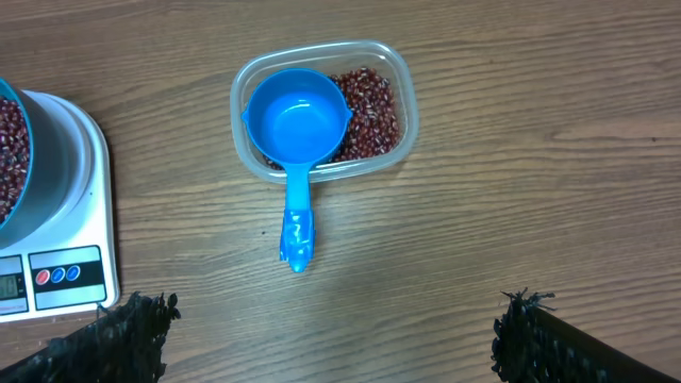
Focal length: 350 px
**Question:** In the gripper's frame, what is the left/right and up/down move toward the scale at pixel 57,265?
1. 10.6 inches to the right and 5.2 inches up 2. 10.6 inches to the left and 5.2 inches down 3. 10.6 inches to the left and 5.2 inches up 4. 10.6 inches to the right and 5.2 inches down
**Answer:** 2. 10.6 inches to the left and 5.2 inches down

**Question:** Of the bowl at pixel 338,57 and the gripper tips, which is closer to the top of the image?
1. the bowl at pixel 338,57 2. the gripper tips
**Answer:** 1. the bowl at pixel 338,57

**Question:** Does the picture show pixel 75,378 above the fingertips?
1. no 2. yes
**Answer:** 1. no

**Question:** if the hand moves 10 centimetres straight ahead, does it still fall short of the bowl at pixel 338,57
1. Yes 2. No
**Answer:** 1. Yes

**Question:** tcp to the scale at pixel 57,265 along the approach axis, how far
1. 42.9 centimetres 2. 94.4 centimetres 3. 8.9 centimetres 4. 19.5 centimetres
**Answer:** 4. 19.5 centimetres

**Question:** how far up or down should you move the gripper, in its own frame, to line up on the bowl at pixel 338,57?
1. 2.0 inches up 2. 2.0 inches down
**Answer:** 1. 2.0 inches up

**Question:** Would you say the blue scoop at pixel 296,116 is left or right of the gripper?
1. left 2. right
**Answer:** 1. left

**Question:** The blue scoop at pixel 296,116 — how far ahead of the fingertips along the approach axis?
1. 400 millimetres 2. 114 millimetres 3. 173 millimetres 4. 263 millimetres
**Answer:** 4. 263 millimetres

